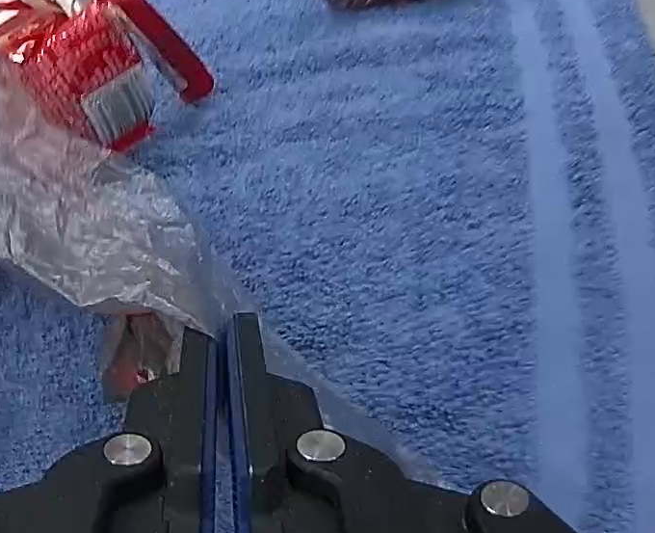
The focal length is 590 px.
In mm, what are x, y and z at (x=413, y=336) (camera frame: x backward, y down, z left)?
(-163, 20, -24)

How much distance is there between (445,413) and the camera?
0.490ft

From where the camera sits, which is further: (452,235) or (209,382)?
(452,235)

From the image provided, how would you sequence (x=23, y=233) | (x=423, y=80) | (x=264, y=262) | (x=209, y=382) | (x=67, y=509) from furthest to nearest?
(x=423, y=80), (x=264, y=262), (x=23, y=233), (x=209, y=382), (x=67, y=509)

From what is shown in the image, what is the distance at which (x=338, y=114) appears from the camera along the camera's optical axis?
0.217 m

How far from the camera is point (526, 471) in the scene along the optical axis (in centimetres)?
13.7

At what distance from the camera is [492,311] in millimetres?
164

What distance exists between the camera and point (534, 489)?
13.4cm

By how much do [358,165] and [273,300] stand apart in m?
0.058

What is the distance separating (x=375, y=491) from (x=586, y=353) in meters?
0.098

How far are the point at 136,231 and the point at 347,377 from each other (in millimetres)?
68

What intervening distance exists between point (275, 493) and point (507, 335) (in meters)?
0.098

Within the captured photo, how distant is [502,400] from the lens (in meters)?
0.149

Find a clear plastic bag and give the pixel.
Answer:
(34, 173)

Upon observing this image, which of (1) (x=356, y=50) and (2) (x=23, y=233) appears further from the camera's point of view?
(1) (x=356, y=50)

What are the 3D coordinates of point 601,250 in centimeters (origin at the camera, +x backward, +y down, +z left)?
(-16.7, -0.2, -8.4)

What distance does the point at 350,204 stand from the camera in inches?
7.59

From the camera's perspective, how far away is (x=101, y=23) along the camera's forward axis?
18.9 cm
